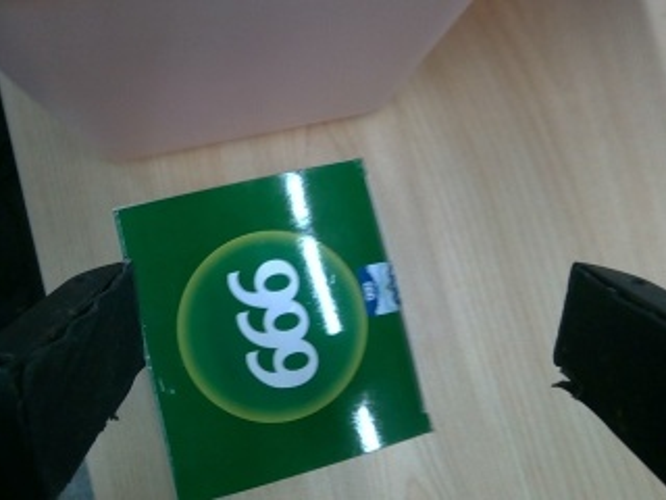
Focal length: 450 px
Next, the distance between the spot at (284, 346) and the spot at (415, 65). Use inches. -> 4.9 in
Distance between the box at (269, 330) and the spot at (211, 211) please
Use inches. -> 1.5 in
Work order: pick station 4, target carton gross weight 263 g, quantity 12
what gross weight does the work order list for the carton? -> The work order lists a gross weight of 263 g.
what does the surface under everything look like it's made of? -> Light wood or wood-look laminate
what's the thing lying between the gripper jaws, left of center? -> It's a glossy green box with 999 printed in a circle.
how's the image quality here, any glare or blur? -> Slightly soft, with bright glare streaks
